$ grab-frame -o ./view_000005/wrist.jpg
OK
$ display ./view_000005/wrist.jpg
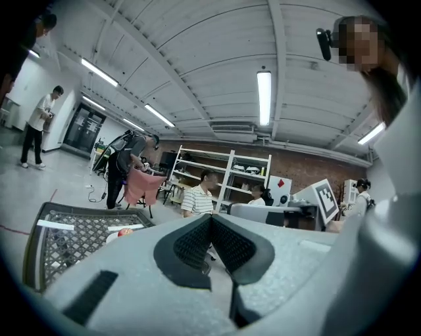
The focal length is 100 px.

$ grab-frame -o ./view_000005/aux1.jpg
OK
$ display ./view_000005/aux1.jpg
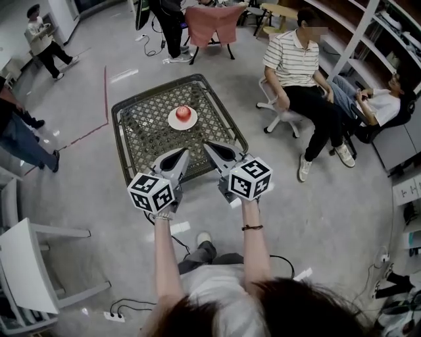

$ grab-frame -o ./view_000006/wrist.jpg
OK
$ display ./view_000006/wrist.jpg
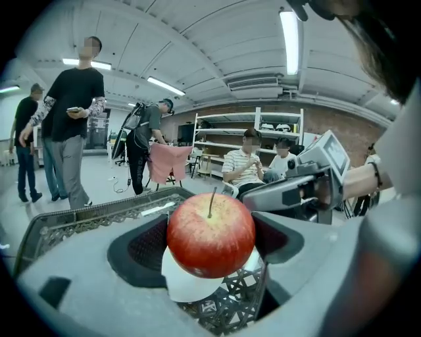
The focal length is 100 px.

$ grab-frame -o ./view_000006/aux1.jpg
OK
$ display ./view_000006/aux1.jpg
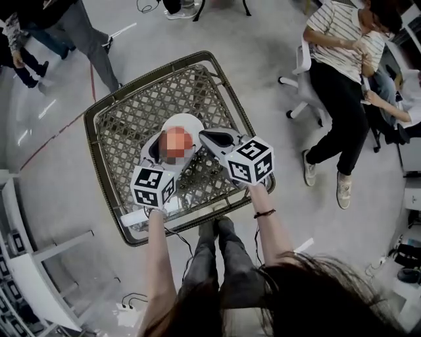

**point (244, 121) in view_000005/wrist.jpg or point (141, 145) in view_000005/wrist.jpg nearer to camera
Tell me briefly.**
Point (141, 145) in view_000005/wrist.jpg sits closer.

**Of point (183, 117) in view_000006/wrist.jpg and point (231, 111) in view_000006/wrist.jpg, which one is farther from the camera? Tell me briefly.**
Farther: point (183, 117) in view_000006/wrist.jpg

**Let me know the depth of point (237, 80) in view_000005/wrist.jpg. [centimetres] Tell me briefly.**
About 153 centimetres.

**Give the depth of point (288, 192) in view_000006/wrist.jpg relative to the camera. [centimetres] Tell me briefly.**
That's 10 centimetres.

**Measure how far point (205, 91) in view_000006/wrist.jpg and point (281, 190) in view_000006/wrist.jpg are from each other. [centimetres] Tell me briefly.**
I get 406 centimetres.

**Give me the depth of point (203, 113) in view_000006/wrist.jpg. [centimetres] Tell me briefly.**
The camera is 385 centimetres from point (203, 113) in view_000006/wrist.jpg.

